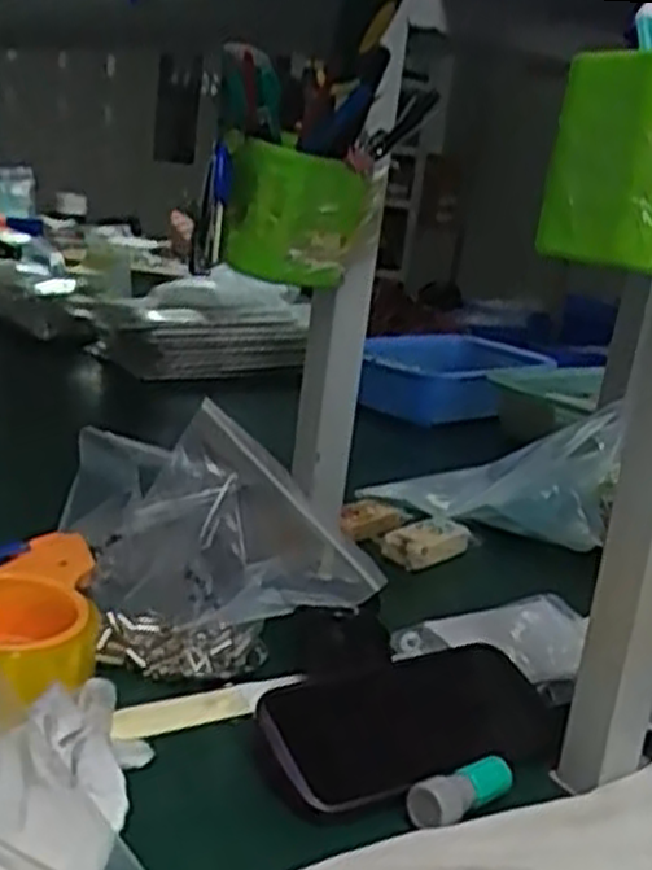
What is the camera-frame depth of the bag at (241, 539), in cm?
66.6
